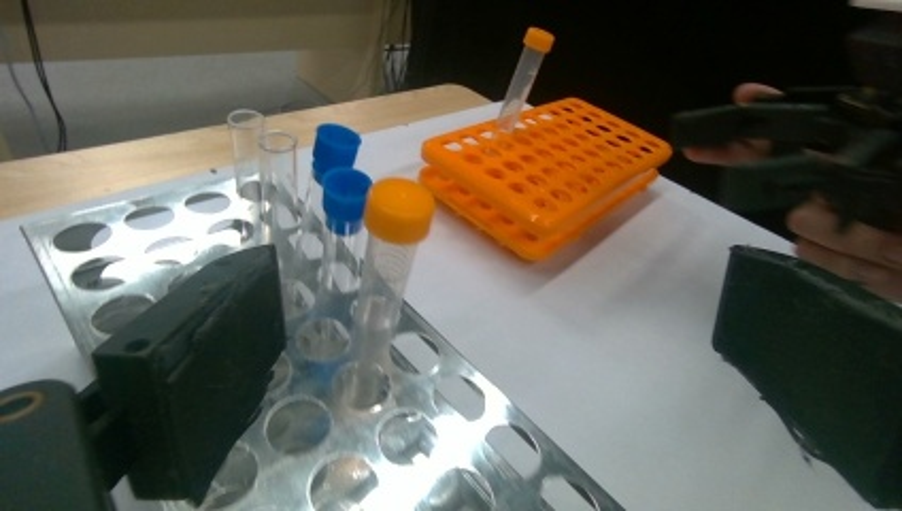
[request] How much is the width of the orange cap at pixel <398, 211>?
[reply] About 1.9 centimetres, judging by the image.
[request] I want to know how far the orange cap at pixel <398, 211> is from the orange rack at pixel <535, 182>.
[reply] Somewhere around 23.3 centimetres.
